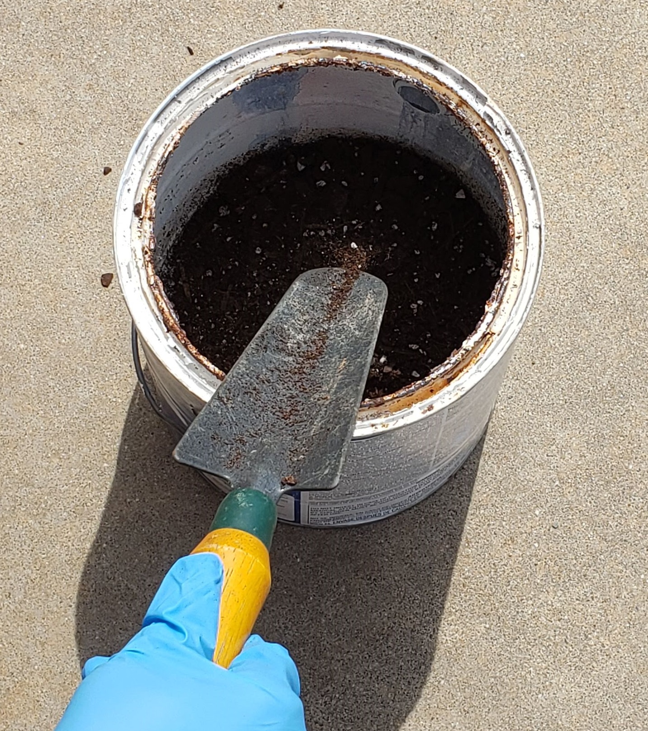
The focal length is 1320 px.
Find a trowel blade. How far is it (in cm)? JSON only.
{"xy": [294, 389], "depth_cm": 48.7}
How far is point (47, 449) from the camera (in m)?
0.66
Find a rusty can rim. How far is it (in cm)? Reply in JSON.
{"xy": [368, 59], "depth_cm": 52.7}
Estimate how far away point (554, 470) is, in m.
0.66
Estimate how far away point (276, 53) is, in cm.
52.8
